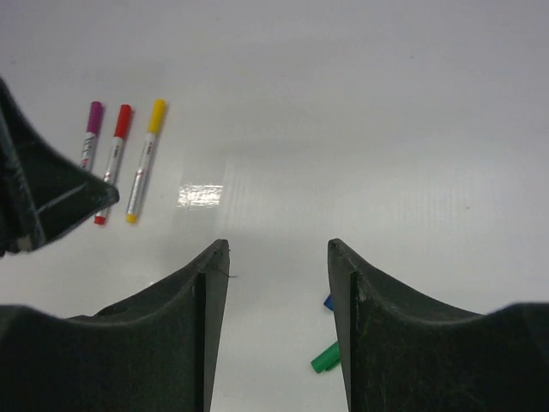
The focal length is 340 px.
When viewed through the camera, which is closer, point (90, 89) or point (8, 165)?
point (8, 165)

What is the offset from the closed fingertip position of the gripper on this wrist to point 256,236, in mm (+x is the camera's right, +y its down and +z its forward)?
(-21, 8, 167)

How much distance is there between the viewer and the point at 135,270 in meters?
0.333

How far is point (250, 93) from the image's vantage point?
1.204 ft

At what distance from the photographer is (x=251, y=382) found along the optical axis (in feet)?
0.916

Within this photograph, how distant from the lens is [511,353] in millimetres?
35

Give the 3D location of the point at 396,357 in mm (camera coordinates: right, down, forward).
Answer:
(21, 27, 61)

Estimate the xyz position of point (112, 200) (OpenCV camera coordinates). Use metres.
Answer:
(-0.134, -0.008, 0.267)

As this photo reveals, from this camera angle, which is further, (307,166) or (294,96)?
(294,96)

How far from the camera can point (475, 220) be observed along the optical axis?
0.918 ft

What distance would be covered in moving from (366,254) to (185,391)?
231mm

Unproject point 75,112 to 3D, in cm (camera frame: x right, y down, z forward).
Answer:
(-25.5, -12.1, 41.4)

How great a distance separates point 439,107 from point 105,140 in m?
0.364

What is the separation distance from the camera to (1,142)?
176 millimetres

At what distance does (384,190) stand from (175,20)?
34.2 centimetres

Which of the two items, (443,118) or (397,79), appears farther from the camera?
(397,79)

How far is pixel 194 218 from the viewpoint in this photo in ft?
1.103

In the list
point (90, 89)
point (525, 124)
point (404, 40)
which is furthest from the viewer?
point (90, 89)

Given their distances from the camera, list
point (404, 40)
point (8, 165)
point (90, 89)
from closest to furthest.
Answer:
point (8, 165), point (404, 40), point (90, 89)

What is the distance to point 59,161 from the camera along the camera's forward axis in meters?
0.219

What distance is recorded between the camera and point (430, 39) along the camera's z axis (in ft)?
1.116

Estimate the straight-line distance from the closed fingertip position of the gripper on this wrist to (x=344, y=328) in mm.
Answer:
51

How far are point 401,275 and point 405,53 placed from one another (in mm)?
224

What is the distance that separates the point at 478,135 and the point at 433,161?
1.85 inches

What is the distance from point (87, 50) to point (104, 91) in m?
0.081

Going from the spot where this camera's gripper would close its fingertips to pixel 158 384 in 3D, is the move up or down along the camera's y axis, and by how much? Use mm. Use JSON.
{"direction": "down", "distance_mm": 20}

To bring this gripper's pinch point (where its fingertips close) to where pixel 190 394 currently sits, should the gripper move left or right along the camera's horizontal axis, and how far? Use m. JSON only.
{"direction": "left", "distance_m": 0.022}
